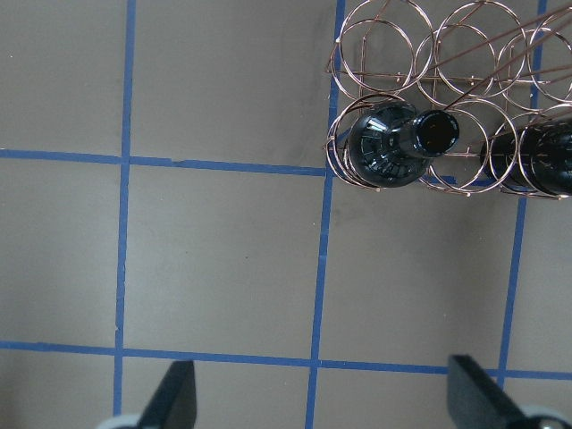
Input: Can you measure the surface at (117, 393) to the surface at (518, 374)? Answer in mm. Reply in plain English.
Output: In the real scene, the surface at (117, 393) and the surface at (518, 374) are separated by 513mm, point to point.
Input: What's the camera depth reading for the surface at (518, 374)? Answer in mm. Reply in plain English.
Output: The range from the camera to the surface at (518, 374) is 527mm.
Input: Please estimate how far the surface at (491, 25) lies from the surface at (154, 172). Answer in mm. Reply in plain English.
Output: distance from the surface at (491, 25) to the surface at (154, 172) is roughly 437mm
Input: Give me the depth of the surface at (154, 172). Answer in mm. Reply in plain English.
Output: The distance from the camera to the surface at (154, 172) is 498mm.
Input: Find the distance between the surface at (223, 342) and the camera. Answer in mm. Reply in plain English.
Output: In camera coordinates, the surface at (223, 342) has a depth of 519mm.
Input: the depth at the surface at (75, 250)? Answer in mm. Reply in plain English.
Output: The surface at (75, 250) appears at a camera distance of 506mm.
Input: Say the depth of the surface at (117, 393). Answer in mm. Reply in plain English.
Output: The surface at (117, 393) sits 524mm from the camera.
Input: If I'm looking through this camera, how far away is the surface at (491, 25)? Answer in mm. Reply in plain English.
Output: The depth of the surface at (491, 25) is 486mm.
